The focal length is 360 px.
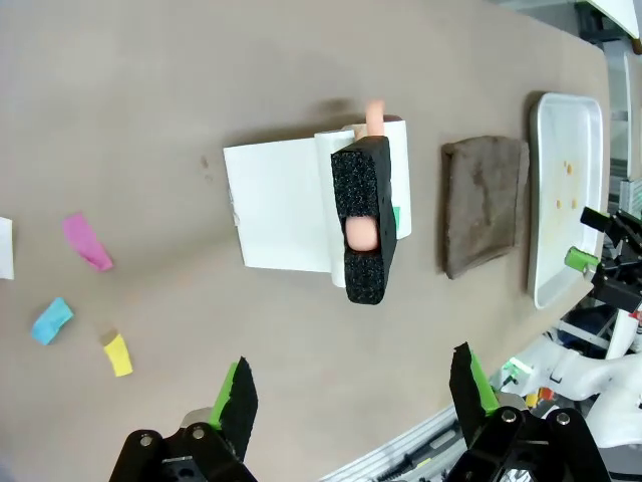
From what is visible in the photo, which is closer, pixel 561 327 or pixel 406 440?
pixel 406 440

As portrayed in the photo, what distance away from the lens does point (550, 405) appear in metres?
0.943

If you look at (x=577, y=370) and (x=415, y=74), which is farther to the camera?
(x=577, y=370)

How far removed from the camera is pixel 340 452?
438mm

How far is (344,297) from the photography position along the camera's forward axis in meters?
0.373

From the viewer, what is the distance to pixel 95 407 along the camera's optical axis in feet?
0.894

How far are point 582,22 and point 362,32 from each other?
3.252 m

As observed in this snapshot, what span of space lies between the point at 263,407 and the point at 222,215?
209 millimetres

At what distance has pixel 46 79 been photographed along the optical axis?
7.70 inches

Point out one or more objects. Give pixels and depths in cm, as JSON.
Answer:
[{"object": "metal tray", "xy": [551, 201], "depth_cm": 53.3}, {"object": "lint roller", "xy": [362, 236], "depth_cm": 17.8}, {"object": "folded brown cloth", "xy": [484, 201], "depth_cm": 42.8}, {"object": "white stand", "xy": [282, 215], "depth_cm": 27.4}, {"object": "table", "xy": [202, 81], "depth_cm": 25.6}]

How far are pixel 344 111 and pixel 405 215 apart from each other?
111 mm

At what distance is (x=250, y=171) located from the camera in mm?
273

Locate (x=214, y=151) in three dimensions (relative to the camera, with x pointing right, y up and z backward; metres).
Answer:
(-0.085, 0.076, -0.276)

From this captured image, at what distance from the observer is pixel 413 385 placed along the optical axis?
0.468 m

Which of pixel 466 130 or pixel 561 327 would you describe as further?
pixel 561 327

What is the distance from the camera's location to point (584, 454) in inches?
2.46

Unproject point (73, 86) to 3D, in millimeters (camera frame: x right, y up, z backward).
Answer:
(-185, 119, -208)

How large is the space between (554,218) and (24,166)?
0.723 meters
